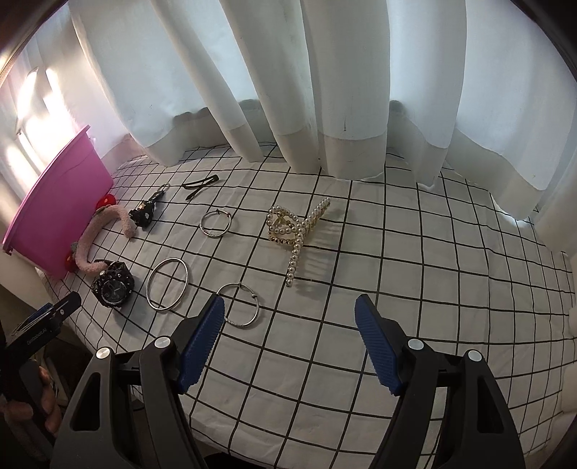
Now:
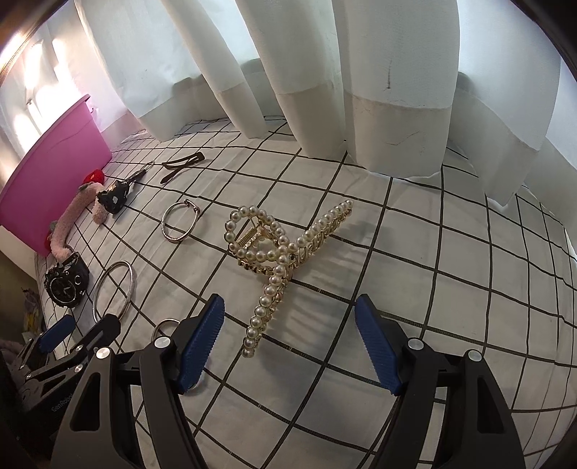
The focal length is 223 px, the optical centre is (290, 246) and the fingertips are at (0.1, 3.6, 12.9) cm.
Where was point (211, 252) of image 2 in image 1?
[247, 239]
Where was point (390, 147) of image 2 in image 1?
[348, 163]
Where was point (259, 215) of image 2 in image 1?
[282, 210]
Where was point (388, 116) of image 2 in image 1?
[345, 146]
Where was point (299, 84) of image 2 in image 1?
[291, 129]
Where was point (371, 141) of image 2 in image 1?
[336, 161]
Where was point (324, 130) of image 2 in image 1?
[306, 155]
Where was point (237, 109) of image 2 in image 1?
[240, 141]
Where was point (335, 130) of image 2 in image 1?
[313, 154]
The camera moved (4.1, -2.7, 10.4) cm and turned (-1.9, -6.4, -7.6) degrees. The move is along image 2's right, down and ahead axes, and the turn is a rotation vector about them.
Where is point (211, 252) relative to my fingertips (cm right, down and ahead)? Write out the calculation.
Same point in image 1: (247, 239)
Lens distortion: small
Corrected for the turn = (247, 239) rotated by (1.9, 6.4, 7.6) degrees = (274, 228)
Disparity in x = 274 − 211 = 63 px
Pixels from centre = 274 − 290 = -16 px
Depth = (focal length × move right − pixels from centre × move ahead) ÷ disparity = (223 × 4.1 − (-16) × 10.4) ÷ 63 = (914.3 − (-166.4)) ÷ 63 = 1080.7 ÷ 63 = 17.2 cm
Right of the camera ≈ -6.3 cm
Down from the camera ≈ 0.5 cm
Offset = (right, down, depth) − fingertips = (-6.3, 0.5, 17.2) − (0.1, 3.6, 12.9) = (-6.4, -3.1, 4.3) cm
Is that point where the fingertips would close? no
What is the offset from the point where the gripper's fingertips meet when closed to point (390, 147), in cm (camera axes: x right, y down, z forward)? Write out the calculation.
Same point in image 1: (348, 163)
Lens distortion: too large to triangulate
Depth ≈ 14.3 cm
Right of the camera ≈ 7.5 cm
Down from the camera ≈ -7.4 cm
Offset = (right, down, depth) − fingertips = (7.5, -7.4, 14.3) − (0.1, 3.6, 12.9) = (7.4, -11.0, 1.4) cm
Is that point where the fingertips would close? no
